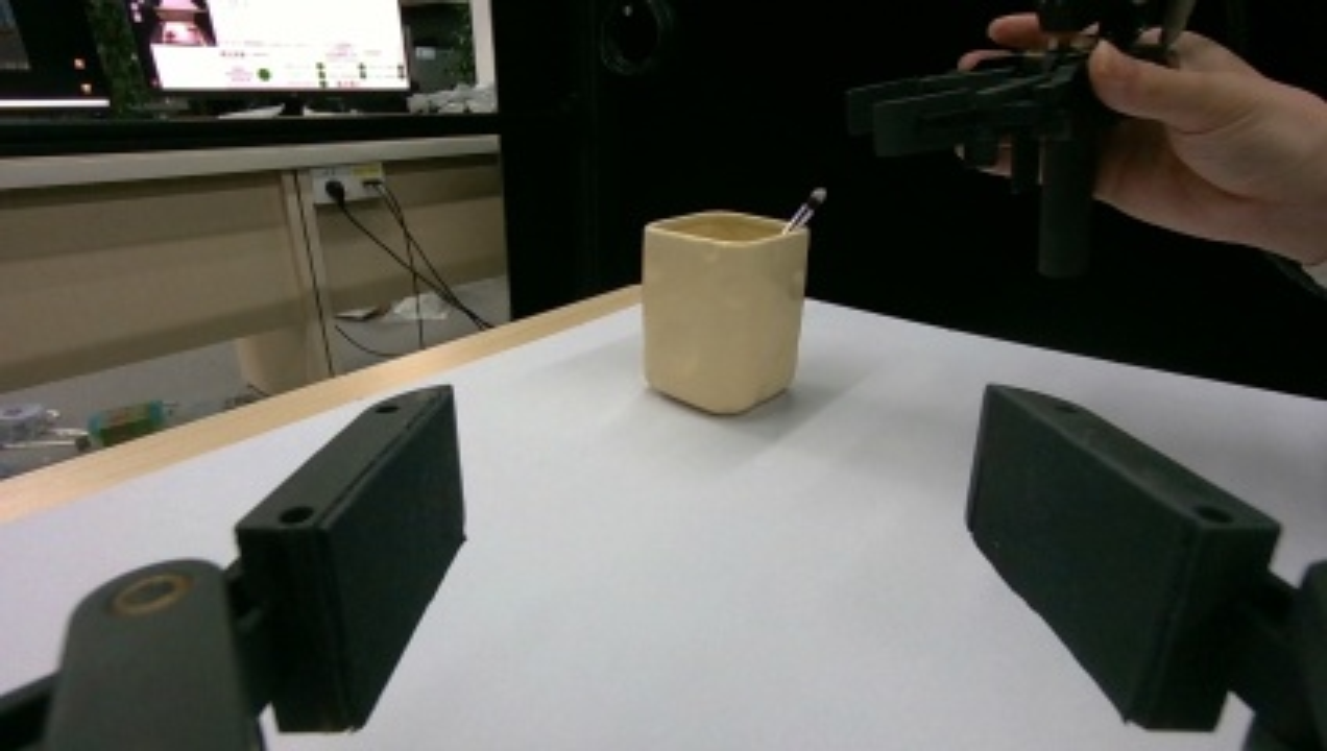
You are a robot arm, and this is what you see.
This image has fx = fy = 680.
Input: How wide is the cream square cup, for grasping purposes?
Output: 9.5 cm.
